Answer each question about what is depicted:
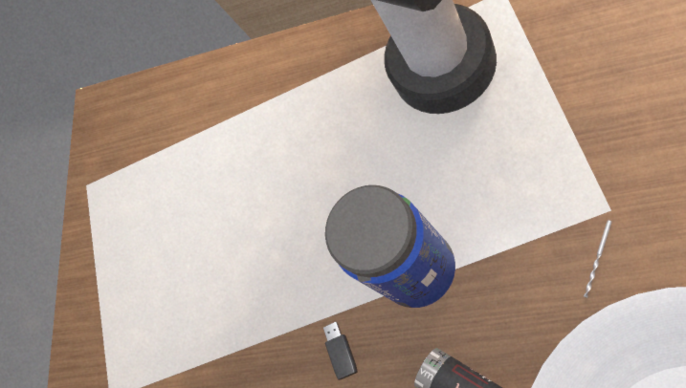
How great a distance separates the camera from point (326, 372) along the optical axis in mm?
538

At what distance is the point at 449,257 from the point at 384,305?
7.2cm

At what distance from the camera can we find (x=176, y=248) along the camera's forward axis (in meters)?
0.63

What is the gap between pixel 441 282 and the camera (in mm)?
495

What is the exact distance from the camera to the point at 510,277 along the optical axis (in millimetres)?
509

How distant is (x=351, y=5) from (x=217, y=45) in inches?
18.22

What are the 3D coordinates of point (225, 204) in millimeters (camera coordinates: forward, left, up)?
(624, 109, -9)

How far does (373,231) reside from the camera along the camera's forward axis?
425 mm

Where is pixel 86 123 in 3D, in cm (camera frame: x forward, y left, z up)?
(72.2, 27.6, 7.6)

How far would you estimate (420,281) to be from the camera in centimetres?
46.2

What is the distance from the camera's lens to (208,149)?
0.65m

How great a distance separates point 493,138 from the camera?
1.801ft

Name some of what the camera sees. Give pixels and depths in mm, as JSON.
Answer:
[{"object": "jar", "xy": [389, 247], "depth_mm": 418}, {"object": "plug", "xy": [340, 352], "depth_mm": 532}]
